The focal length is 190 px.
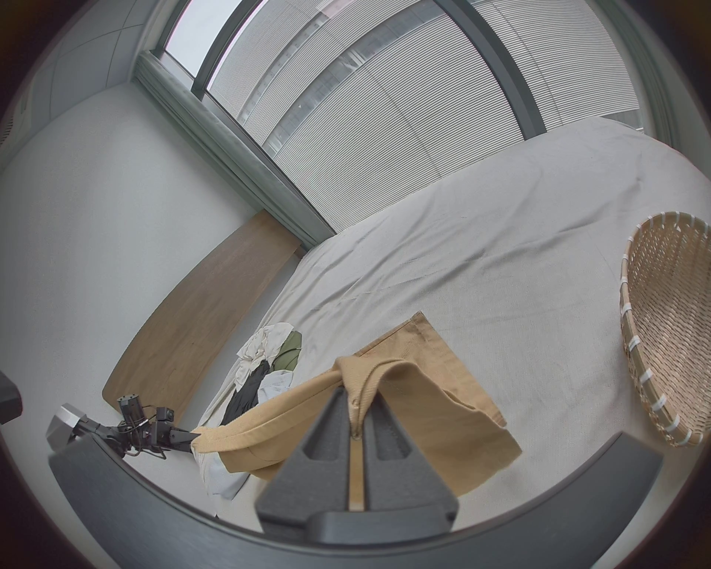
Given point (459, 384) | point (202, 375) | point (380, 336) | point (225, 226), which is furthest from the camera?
point (225, 226)

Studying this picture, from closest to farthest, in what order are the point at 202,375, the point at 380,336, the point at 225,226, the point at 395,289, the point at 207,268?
the point at 380,336
the point at 395,289
the point at 202,375
the point at 207,268
the point at 225,226

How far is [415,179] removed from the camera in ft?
3.166

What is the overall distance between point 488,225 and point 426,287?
221 mm

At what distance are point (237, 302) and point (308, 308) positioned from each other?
554 millimetres

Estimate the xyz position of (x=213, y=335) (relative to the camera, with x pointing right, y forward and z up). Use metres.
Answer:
(-0.729, 0.836, -0.259)

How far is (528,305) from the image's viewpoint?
0.223 metres

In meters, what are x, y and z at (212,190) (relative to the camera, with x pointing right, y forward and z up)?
(-0.981, 1.051, 0.654)

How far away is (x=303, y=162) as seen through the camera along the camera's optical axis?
1.102 meters

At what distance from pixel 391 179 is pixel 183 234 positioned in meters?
1.261

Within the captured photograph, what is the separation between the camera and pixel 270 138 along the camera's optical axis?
1028 millimetres

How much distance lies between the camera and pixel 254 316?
104.8cm

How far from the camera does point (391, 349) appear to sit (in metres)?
0.341

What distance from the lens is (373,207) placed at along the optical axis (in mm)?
1172

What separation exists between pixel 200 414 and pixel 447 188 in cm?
153.1

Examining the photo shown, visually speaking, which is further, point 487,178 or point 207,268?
point 207,268

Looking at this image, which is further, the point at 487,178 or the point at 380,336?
the point at 487,178

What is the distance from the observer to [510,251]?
0.301 meters

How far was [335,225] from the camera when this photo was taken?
1373 millimetres

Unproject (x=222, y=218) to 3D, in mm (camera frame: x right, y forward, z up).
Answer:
(-873, 1077, 442)

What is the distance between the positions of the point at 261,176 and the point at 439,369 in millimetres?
1355

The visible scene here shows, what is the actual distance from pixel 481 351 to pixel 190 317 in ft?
3.790
